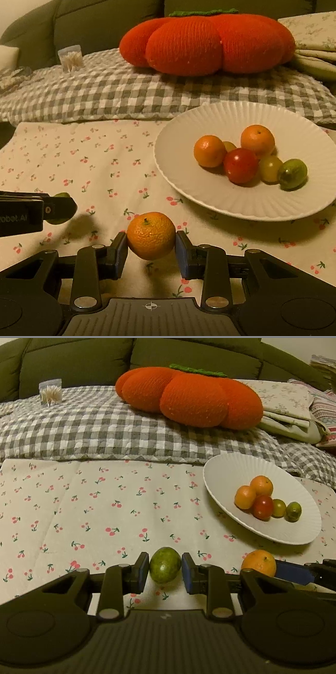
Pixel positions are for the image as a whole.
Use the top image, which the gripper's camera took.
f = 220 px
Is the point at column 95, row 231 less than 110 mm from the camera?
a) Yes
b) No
b
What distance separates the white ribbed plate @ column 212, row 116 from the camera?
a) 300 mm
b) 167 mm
a
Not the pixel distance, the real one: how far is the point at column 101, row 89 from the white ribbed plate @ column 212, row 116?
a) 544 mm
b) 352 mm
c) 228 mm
c
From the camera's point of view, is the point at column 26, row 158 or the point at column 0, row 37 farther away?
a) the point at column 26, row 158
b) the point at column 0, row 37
b
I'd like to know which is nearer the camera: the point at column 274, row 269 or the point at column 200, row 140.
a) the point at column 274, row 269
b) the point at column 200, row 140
a
